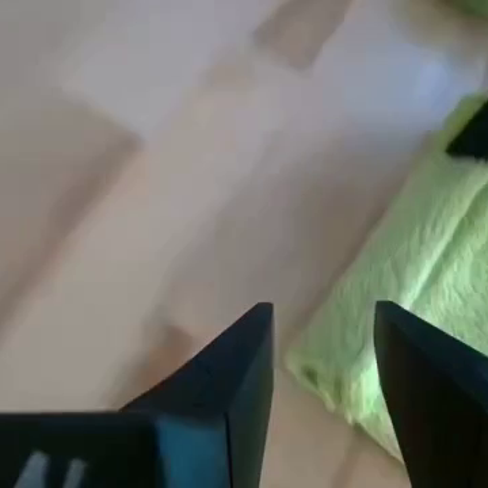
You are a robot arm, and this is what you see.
Question for the scene: gripper goes 20 cm ahead in its facing direction — is the green cloth at 479,255 still beyond it? Write 1 for yes and 0 for no.
Answer:
0
Does the green cloth at 479,255 appear on the left or right relative to the tool tip?
Answer:
Right, judging by the image.
